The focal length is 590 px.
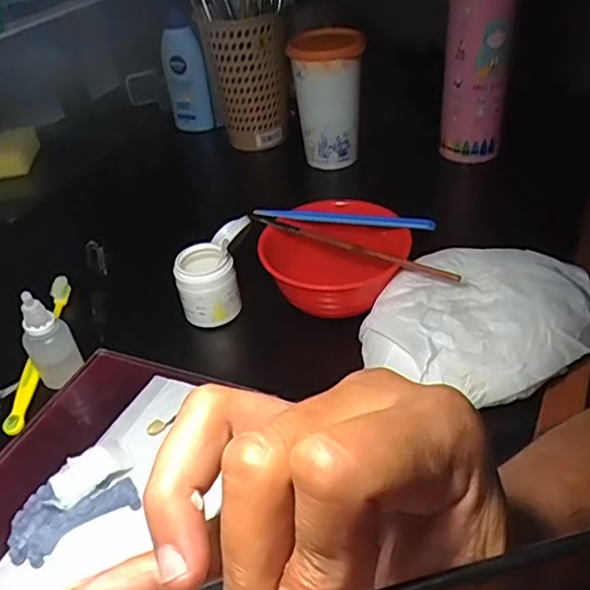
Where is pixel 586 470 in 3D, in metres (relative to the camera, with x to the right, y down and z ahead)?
(0.120, 0.072, 0.241)

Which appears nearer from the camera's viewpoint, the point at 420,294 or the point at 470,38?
the point at 420,294

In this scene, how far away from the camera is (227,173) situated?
2.336 ft

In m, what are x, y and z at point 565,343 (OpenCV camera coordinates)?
(0.169, 0.030, 0.369)

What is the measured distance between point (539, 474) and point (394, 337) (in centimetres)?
15.1

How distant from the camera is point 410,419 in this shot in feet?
0.488

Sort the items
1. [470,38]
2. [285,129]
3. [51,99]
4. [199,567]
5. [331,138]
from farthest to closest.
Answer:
[51,99] → [285,129] → [331,138] → [470,38] → [199,567]

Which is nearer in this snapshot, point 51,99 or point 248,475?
point 248,475

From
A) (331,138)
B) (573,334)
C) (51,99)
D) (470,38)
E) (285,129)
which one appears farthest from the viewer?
(51,99)

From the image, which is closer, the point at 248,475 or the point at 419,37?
the point at 248,475

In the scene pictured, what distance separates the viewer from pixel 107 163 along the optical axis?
2.462 ft

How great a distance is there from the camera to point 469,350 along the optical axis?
1.192ft

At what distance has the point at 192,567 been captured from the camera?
0.473ft

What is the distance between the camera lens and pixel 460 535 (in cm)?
15.3

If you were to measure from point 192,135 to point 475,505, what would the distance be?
68.2 cm

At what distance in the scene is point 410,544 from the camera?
156 mm

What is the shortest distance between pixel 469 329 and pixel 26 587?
28.7cm

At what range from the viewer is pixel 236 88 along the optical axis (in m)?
0.641

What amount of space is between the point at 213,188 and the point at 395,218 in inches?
12.53

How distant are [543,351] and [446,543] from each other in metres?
0.239

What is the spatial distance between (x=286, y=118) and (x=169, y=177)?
16.0 cm

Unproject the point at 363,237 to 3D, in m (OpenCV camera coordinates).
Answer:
(0.052, -0.043, 0.448)

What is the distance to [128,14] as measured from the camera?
0.840 m
